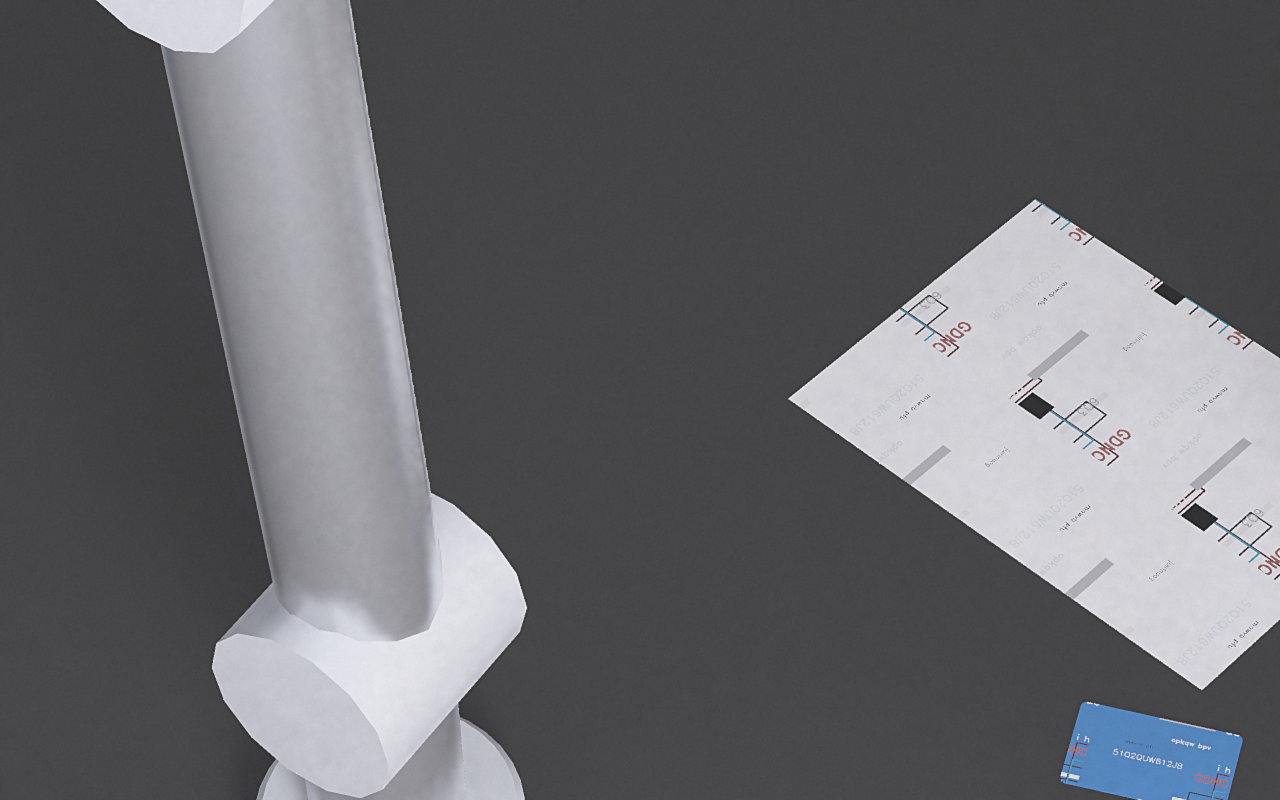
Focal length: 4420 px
How far off is the card @ (1149,756) from whoever took this picture? Use meters. 2.29 m
What's the depth to pixel (1008,334)? Use meters. 2.49 m
the depth at pixel (1118,343)? Use meters. 2.48 m
Straight-line distance, pixel (415,679) to the card @ (1149,756)? Use meters. 0.43 m
Work out how far pixel (799,47) is from the camera's viewpoint. Use meters. 2.65 m
Report the depth value at pixel (1164,723). Use meters. 2.31 m
